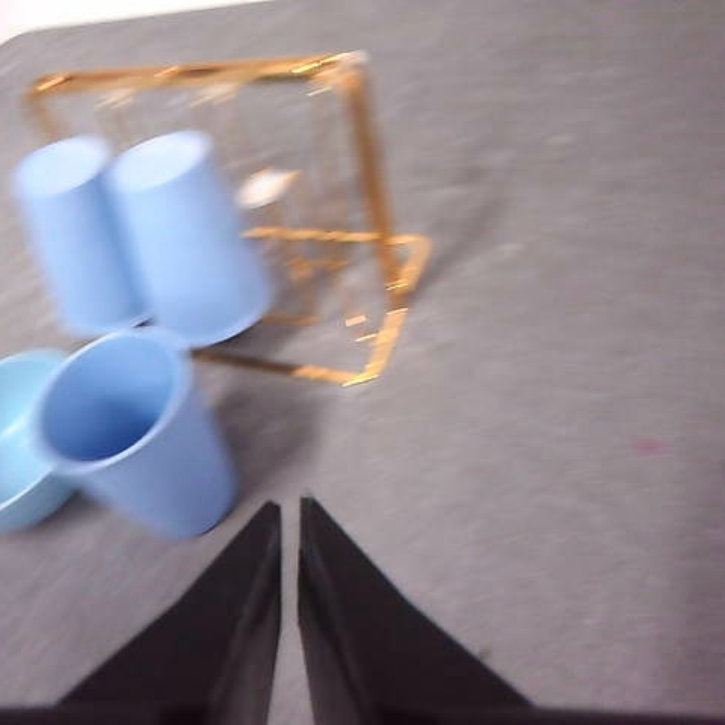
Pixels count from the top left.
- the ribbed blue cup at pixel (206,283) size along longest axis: 13 cm.
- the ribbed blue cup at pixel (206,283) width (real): 7 cm.
